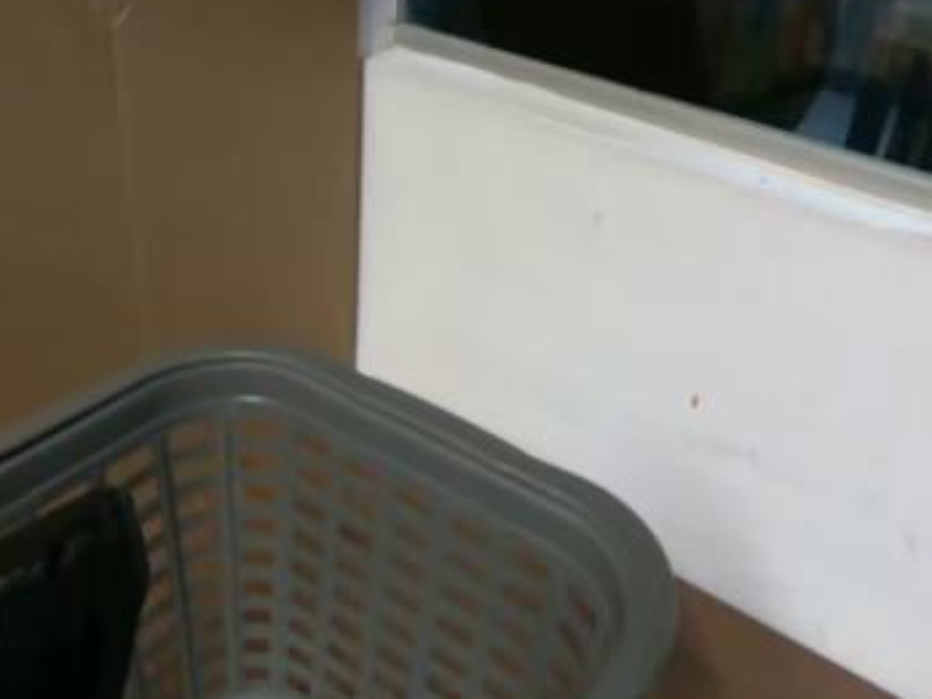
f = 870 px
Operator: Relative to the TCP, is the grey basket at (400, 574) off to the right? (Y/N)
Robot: N
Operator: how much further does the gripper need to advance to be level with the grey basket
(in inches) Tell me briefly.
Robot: The grey basket: 10.5 in.
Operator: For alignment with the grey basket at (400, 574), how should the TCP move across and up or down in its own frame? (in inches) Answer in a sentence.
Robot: Go 3.2 in to the left and 11.7 in down.
